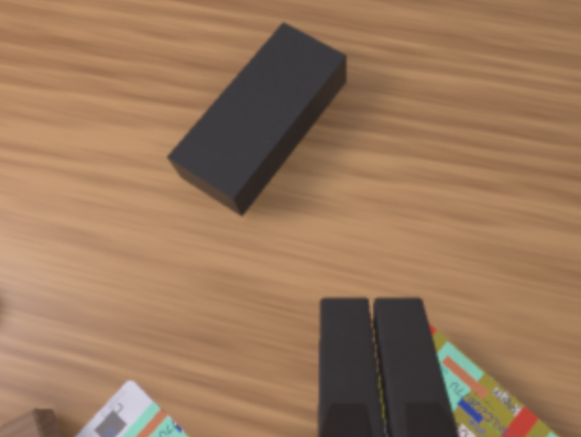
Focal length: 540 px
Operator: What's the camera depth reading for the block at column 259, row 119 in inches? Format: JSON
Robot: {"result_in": 11.9}
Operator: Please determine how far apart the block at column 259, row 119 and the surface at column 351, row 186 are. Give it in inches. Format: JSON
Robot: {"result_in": 2.6}
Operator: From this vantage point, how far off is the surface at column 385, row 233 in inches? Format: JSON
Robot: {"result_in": 11.8}
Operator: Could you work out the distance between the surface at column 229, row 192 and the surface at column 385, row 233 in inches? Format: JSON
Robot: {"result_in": 3.5}
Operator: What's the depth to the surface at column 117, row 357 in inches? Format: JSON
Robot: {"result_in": 11.4}
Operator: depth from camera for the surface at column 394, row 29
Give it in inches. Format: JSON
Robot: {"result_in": 13.8}
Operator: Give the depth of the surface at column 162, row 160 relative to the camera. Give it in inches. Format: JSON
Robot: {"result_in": 13.0}
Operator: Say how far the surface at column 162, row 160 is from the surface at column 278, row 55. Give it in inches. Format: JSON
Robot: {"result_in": 3.7}
